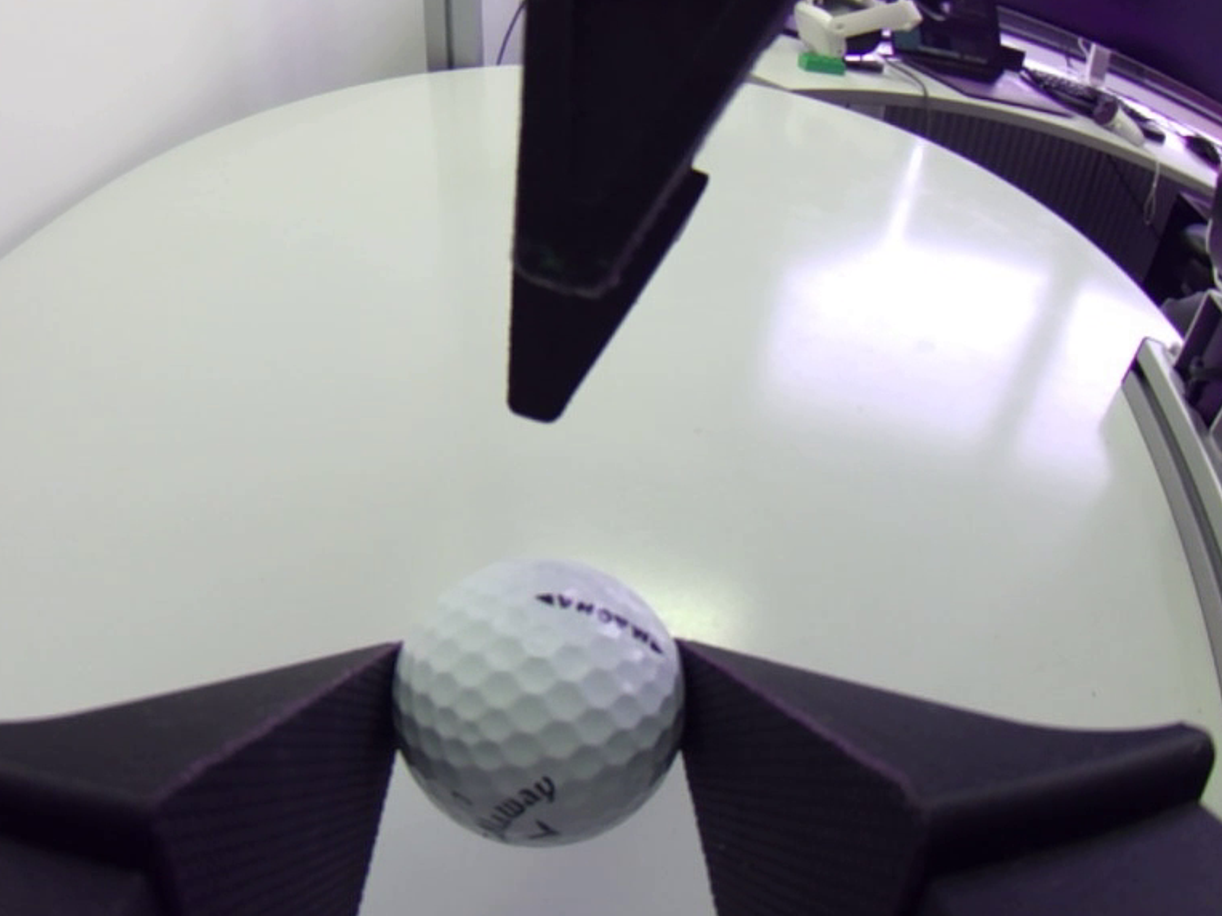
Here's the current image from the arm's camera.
Give me the width of the white golf ball, please.
A. 22.5 cm B. 10.5 cm C. 4.9 cm D. 2.3 cm
C

Along the viewing direction, how far away is the white golf ball?
A. 11.1 cm B. 6.3 cm C. 19.5 cm D. 34.2 cm
A

